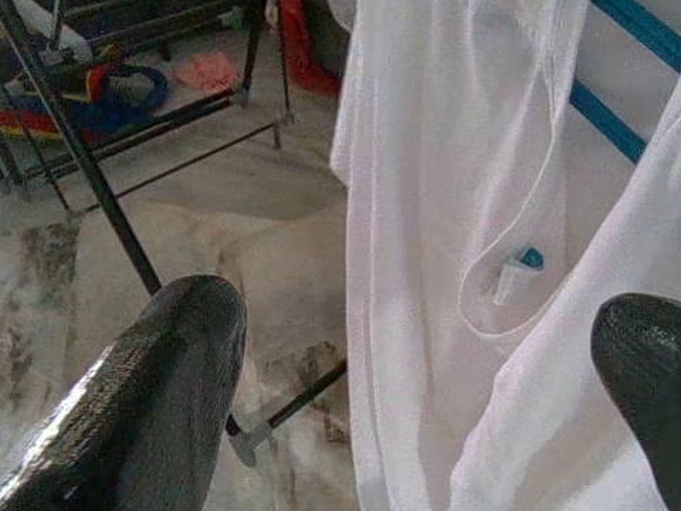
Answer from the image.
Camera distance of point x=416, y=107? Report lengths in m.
0.321 meters.

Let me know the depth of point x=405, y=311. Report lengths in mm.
372 millimeters.

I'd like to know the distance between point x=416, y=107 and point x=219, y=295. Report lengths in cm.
25.5 centimeters.

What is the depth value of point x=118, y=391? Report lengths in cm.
6.6 centimeters.

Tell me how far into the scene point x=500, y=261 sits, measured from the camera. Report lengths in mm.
290 millimeters.

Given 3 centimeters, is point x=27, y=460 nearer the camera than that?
No.

